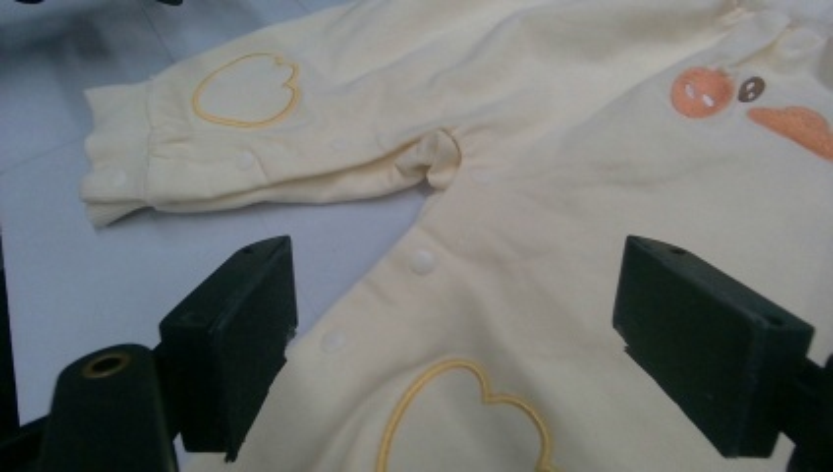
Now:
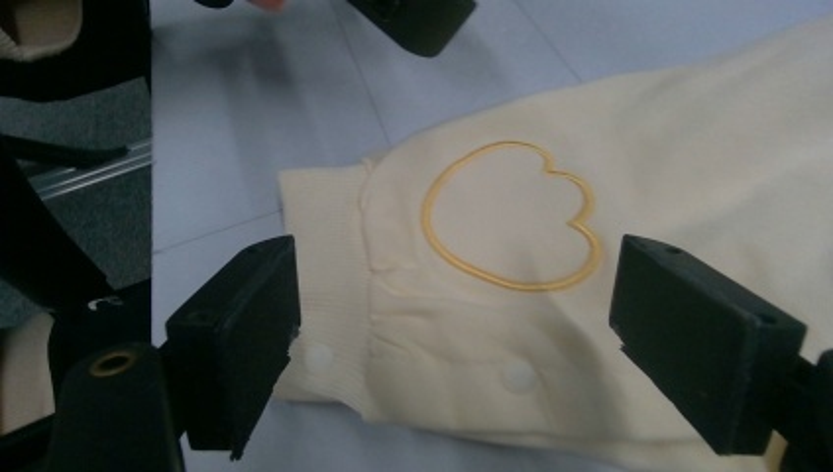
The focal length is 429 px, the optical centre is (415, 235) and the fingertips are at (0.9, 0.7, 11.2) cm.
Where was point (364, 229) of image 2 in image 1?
[147, 109]
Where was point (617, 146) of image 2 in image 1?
[322, 44]
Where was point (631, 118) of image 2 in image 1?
[333, 28]
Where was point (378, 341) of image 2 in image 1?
[154, 158]
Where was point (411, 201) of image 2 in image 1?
[184, 92]
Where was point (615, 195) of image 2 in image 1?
[315, 68]
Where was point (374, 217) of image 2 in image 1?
[153, 100]
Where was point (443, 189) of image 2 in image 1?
[208, 84]
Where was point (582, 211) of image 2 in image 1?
[291, 77]
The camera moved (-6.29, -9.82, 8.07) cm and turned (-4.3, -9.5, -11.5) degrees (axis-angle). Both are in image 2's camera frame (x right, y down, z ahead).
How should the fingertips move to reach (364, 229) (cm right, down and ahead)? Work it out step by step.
In image 1: (147, 109)
Lens distortion: small
Corrected for the turn = (147, 109) rotated by (4.3, 9.5, 11.5) degrees = (262, 43)
Shift in y = 43 − 229 = -186 px
Pixels from centre = 43 − 235 = -192 px
Depth = (focal length × move down − pixels from centre × move ahead) ÷ shift = (429 × (-9.82) − (-192) × 8.07) ÷ (-186) = (-4212.78 − (-1549.44)) ÷ (-186) = -2663.34 ÷ (-186) = 14.3 cm
Right of the camera = (x − centre x) × depth ÷ focal length = (364 − 415) × 14.3 ÷ 429 = -1.7 cm
Down from the camera = (y − centre y) × depth ÷ focal length = (229 − 235) × 14.3 ÷ 429 = -0.2 cm
Offset = (right, down, depth) − fingertips = (-1.7, -0.2, 14.3) − (0.9, 0.7, 11.2) = (-2.6, -0.9, 3.1) cm
Would closing now pinch that exact spot? no
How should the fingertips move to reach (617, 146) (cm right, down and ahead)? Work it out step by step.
In image 1: (322, 44)
Lens distortion: small
Corrected for the turn = (322, 44) rotated by (4.3, 9.5, 11.5) degrees = (436, -1)
Shift in x = 436 − 617 = -181 px
Pixels from centre = 436 − 415 = 21 px
Depth = (focal length × move right − pixels from centre × move ahead) ÷ shift = (429 × (-6.29) − 21 × 8.07) ÷ (-181) = (-2698.41 − 169.47) ÷ (-181) = -2867.88 ÷ (-181) = 15.8 cm
Right of the camera = (x − centre x) × depth ÷ focal length = (617 − 415) × 15.8 ÷ 429 = 7.4 cm
Down from the camera = (y − centre y) × depth ÷ focal length = (146 − 235) × 15.8 ÷ 429 = -3.3 cm
Offset = (right, down, depth) − fingertips = (7.4, -3.3, 15.8) − (0.9, 0.7, 11.2) = (6.5, -4.0, 4.6) cm
Would closing now pinch that exact spot? no
